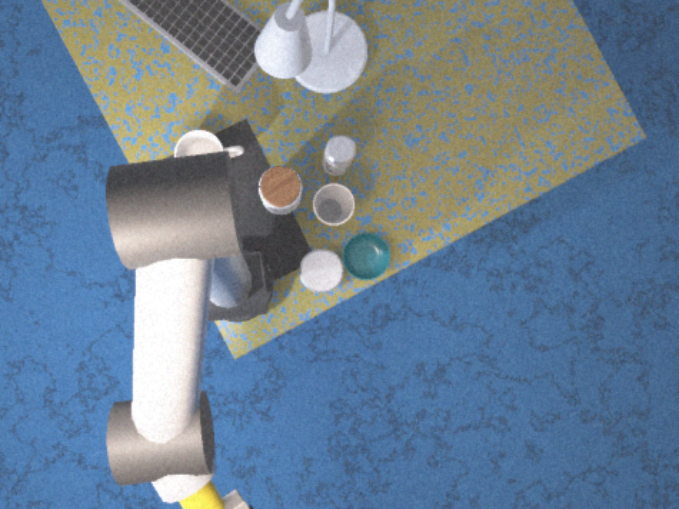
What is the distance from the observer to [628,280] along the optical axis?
2.091 m

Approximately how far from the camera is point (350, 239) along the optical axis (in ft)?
3.958

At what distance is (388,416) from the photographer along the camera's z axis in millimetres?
2016

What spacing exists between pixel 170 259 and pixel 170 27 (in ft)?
2.491

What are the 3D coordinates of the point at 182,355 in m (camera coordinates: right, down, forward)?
(-0.174, 0.111, 0.676)

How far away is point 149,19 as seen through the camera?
119.9cm

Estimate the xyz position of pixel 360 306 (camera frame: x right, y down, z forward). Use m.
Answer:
(0.065, 0.168, 2.020)

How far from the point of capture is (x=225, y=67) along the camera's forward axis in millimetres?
1205

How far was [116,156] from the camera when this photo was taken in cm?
197.0

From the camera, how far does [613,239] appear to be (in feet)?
6.861

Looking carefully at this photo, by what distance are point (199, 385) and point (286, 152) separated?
2.007ft

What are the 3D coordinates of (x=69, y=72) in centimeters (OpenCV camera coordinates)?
(-87.1, -58.6, 196.6)

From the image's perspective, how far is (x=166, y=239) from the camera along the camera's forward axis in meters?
0.582

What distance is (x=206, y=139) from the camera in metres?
1.194
